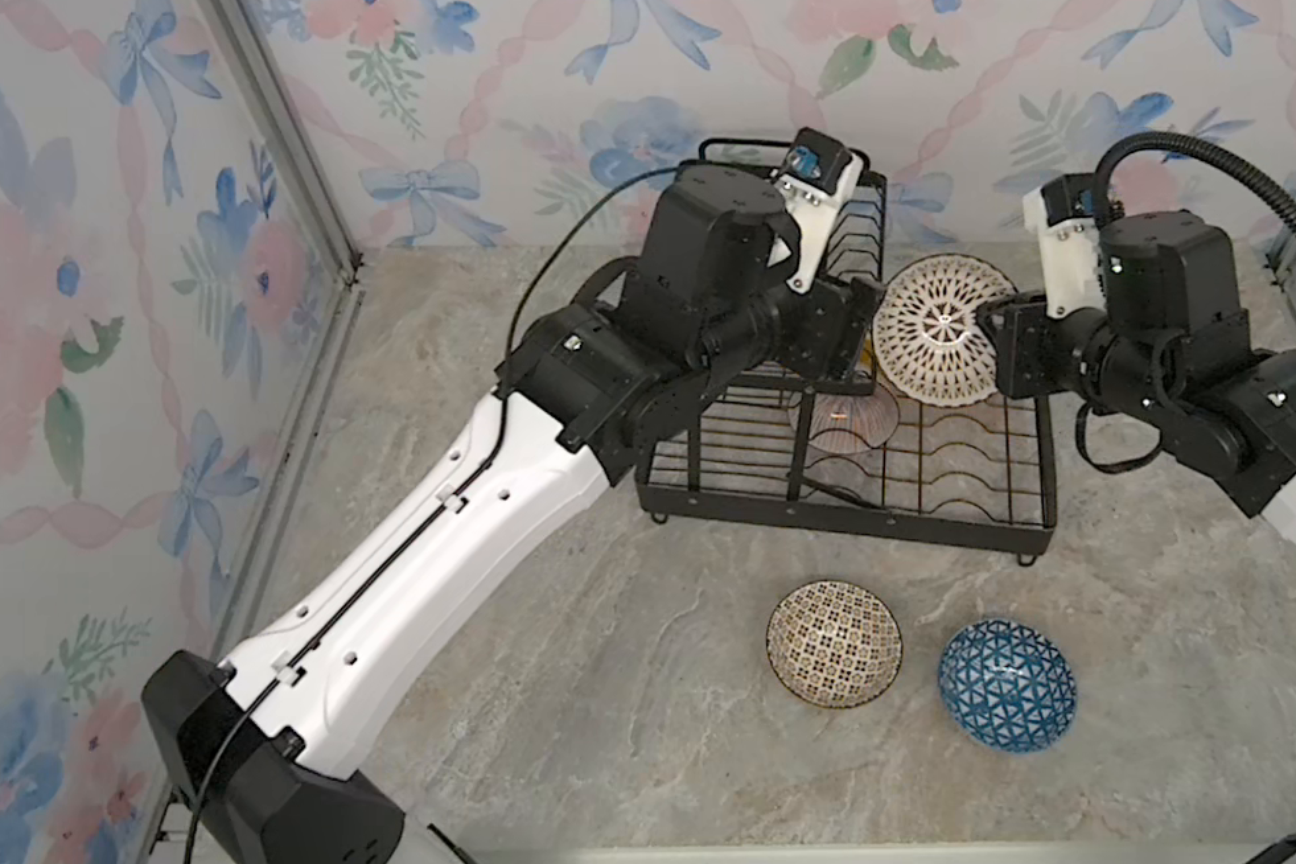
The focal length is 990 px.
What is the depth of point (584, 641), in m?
0.914
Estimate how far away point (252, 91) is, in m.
1.034
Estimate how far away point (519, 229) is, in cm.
123.9
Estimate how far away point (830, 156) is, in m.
0.579
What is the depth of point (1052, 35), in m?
1.040
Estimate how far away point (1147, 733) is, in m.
0.870
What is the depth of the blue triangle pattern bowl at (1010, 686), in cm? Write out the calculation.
Endpoints: (965, 730), (1054, 641)
Physical size ≈ 11.0 cm
Size in the image = √((1054 - 965)² + (730 - 641)²) = 126 px
Depth = focal length × physical size / size in the image = 990 × 11.0 / 126 = 86.4 cm
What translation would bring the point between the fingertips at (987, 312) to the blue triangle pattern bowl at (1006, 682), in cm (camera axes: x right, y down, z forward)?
4.6, 32.5, 12.6
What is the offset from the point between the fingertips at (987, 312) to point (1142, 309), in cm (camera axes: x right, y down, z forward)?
4.2, 0.8, -19.9
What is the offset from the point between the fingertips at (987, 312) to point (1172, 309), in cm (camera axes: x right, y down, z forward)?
5.2, 0.9, -21.4
